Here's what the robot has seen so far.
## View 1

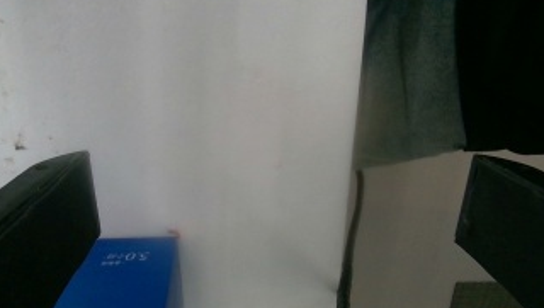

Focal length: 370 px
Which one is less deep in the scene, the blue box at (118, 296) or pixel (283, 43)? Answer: the blue box at (118, 296)
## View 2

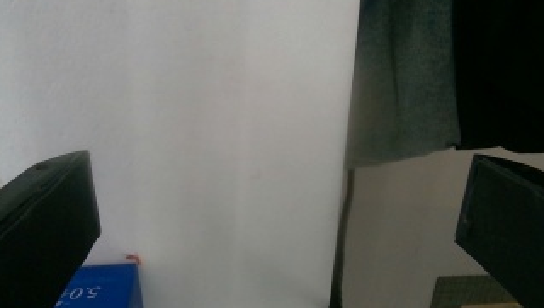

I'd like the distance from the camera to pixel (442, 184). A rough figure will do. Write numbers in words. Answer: forty-two inches
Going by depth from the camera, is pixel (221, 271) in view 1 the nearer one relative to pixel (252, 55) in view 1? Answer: no
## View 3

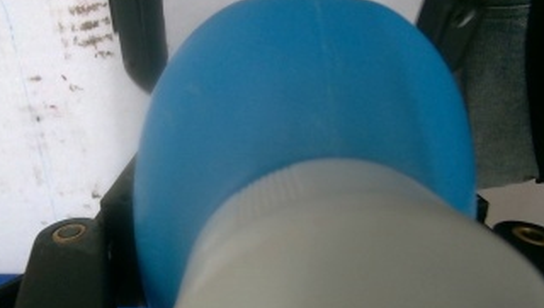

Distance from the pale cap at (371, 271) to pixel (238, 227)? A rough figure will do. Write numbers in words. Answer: one inch
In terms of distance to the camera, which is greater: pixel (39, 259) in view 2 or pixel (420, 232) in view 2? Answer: pixel (420, 232) in view 2
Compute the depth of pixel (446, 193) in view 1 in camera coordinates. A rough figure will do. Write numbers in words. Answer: forty-two inches
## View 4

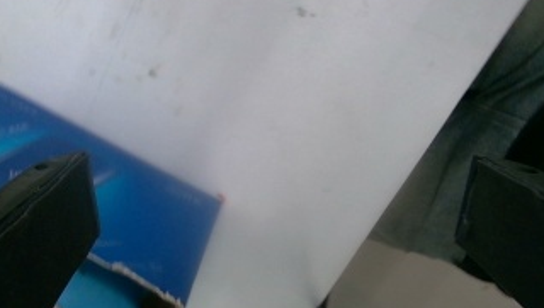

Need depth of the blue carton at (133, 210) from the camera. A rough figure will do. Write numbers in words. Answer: ten inches
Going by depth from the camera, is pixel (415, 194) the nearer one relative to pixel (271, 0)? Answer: no
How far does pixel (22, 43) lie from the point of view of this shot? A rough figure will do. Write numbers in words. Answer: thirteen inches
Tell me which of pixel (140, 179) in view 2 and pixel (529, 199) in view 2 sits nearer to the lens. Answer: pixel (529, 199) in view 2
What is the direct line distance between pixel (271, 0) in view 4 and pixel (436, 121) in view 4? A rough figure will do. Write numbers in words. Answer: seven inches
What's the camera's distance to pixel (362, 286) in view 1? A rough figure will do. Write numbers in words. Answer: forty-five inches
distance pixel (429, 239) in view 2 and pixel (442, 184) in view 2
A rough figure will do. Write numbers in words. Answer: seven inches
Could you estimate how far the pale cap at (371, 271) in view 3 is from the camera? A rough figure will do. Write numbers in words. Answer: two inches
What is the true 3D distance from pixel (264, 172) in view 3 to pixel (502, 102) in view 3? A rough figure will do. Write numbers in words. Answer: sixteen inches
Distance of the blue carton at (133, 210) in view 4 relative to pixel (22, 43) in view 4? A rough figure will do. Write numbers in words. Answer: eight inches
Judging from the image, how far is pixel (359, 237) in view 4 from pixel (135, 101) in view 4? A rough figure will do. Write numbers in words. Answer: ten inches
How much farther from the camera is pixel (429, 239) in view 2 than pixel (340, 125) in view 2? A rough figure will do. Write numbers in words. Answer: thirty-four inches
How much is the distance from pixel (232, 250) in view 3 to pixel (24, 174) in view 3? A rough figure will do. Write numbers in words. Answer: twelve inches
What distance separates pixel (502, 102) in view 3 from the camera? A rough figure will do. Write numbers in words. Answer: sixteen inches
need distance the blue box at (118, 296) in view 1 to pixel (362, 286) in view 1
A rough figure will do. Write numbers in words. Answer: forty inches
